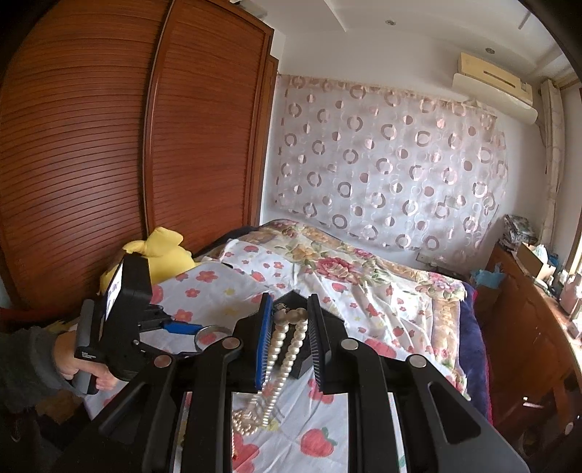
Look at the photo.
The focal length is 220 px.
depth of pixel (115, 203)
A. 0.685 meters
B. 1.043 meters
A. 0.685 meters
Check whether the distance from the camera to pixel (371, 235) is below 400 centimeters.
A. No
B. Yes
B. Yes
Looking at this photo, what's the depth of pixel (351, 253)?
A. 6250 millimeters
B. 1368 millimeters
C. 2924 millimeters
B. 1368 millimeters
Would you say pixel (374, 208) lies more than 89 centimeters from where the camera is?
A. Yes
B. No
A. Yes
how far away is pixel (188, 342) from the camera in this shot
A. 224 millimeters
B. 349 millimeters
B. 349 millimeters
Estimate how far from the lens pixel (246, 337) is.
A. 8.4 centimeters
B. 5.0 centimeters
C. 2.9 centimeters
A. 8.4 centimeters
